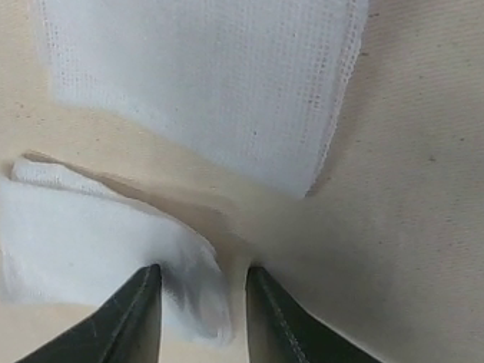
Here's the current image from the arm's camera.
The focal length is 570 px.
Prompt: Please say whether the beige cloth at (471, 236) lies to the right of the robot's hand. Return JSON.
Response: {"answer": true}

